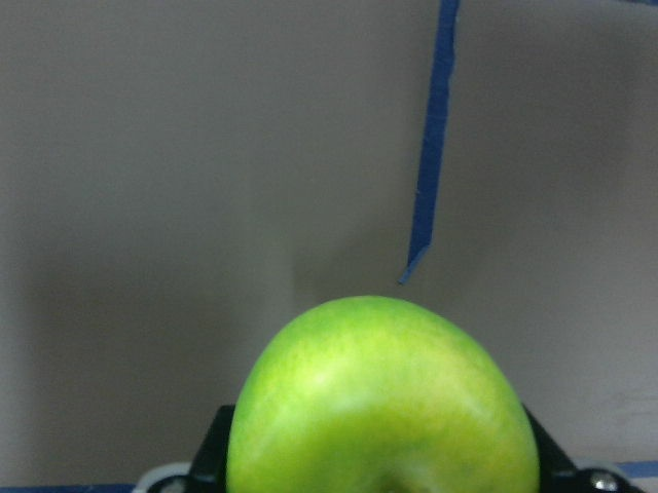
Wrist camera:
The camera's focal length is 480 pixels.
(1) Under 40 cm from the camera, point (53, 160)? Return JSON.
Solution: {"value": true}
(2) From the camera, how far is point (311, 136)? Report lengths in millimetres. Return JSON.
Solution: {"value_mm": 203}
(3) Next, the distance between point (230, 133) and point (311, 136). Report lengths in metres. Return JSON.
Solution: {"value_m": 0.03}
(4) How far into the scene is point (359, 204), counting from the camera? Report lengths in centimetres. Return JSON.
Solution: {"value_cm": 21}
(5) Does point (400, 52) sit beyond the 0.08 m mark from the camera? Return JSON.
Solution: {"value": true}
